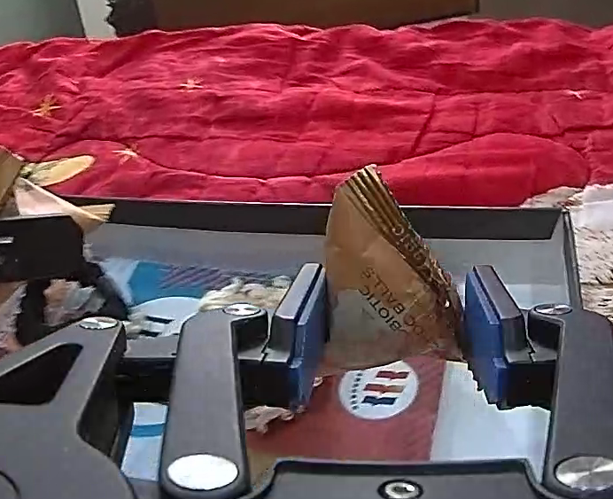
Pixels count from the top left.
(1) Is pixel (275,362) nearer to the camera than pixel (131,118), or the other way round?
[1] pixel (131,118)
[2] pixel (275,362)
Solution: 2
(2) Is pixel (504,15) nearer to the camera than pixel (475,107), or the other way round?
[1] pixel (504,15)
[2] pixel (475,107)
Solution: 2
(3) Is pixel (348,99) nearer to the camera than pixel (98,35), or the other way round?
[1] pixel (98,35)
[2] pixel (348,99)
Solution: 2
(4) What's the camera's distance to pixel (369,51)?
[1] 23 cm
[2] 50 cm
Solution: 2
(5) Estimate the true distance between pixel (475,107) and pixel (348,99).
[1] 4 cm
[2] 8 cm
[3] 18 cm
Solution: 2
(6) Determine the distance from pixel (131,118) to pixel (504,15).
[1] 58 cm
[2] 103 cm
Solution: 2
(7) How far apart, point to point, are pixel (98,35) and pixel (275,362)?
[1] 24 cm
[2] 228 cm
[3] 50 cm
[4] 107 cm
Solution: 2
